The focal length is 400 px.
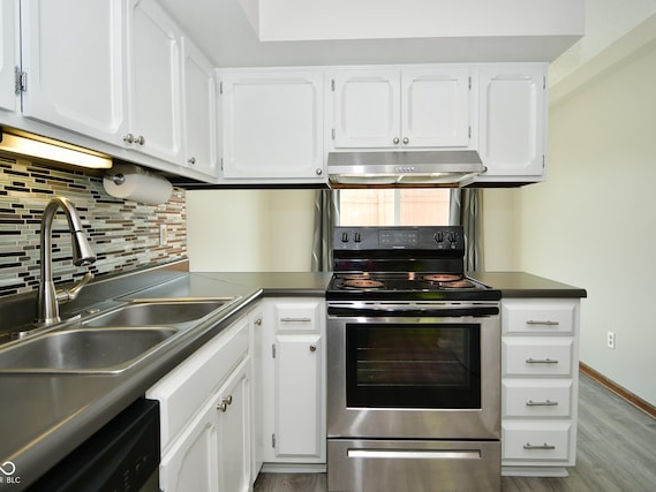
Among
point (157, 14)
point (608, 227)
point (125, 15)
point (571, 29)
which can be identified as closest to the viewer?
point (125, 15)

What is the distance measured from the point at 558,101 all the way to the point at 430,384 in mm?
3021

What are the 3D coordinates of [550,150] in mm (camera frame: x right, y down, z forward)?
(2082, -894, 3663)

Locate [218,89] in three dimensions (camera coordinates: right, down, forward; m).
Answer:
(-0.60, -0.86, 2.20)

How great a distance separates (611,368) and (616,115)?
1.84 m

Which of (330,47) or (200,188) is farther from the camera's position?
(200,188)

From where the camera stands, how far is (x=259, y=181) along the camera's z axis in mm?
2234

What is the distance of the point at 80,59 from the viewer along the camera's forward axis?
108 cm

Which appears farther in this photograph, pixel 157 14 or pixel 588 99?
pixel 588 99

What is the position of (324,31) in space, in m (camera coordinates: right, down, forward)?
(-0.02, -1.03, 1.91)

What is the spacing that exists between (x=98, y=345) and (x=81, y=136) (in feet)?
2.01

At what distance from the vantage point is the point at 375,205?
4.20 m

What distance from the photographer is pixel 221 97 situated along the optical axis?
220 centimetres

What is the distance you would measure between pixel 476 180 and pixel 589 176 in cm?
156

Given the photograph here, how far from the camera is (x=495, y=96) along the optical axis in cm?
212

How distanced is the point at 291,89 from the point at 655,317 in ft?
8.71

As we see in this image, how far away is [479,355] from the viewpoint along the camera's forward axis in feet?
6.01

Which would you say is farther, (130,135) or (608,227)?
(608,227)

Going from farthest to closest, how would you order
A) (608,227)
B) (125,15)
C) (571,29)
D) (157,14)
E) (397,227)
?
1. (608,227)
2. (397,227)
3. (571,29)
4. (157,14)
5. (125,15)

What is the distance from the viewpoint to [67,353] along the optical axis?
3.88ft

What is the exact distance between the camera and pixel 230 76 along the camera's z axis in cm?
220

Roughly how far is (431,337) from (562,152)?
2588mm

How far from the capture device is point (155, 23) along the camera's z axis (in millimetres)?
1501
